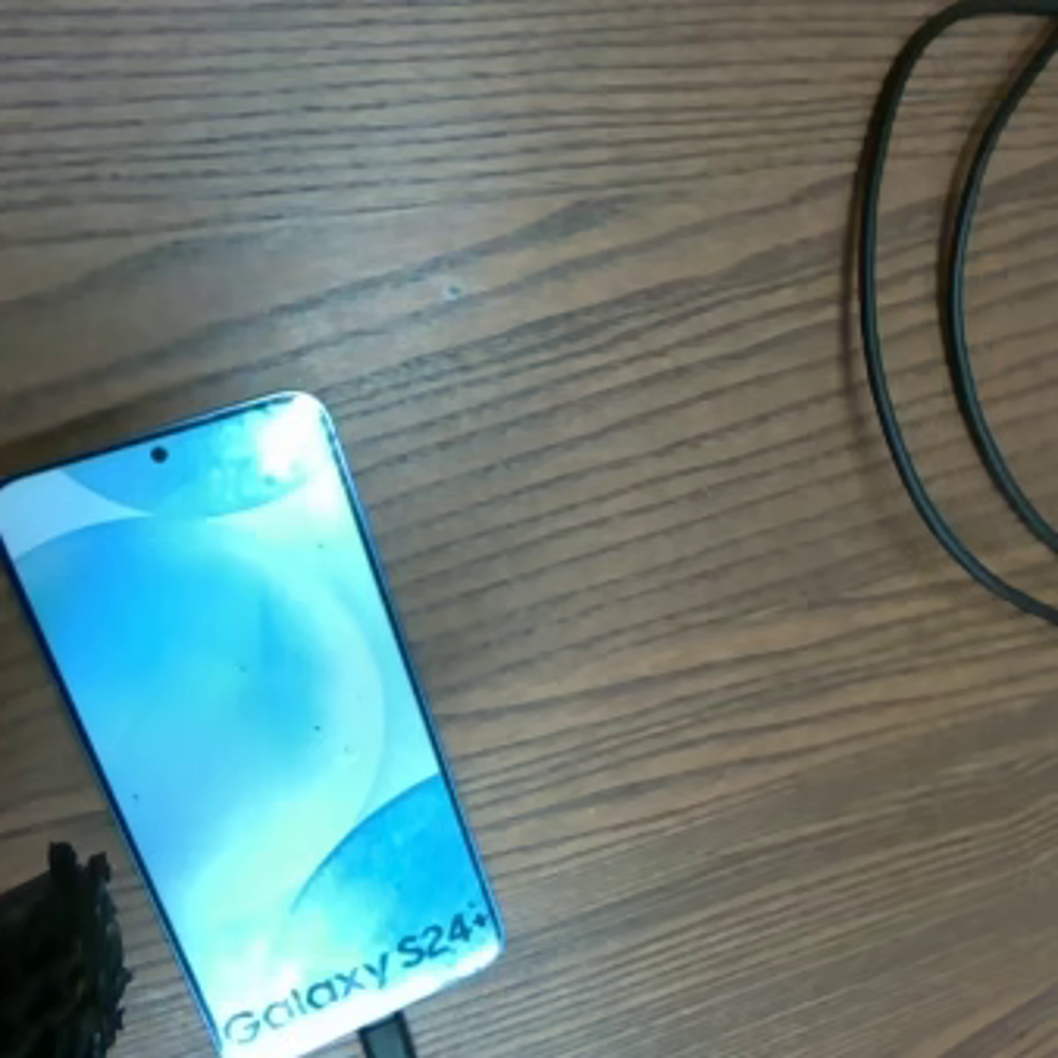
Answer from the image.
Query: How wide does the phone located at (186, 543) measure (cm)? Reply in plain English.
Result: The phone located at (186, 543) has a width of 7.3 cm.
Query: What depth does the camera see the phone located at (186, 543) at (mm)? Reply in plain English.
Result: In camera coordinates, the phone located at (186, 543) has a depth of 227 mm.
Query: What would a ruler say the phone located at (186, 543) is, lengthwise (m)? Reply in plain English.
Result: A ruler laid along the phone located at (186, 543) would read about 0.156 m.
